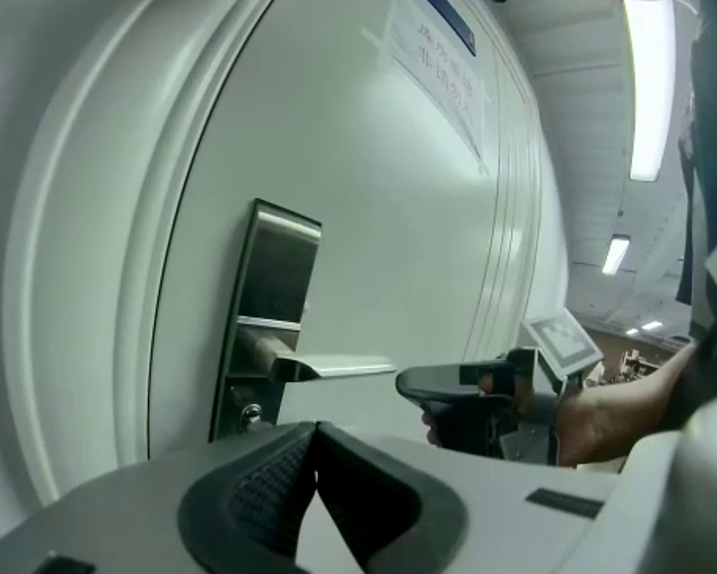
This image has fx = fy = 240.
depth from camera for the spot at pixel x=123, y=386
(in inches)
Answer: 4.8 inches.
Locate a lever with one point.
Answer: x=329, y=370
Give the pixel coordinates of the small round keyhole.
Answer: x=252, y=412
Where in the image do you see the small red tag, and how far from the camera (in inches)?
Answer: Not visible.
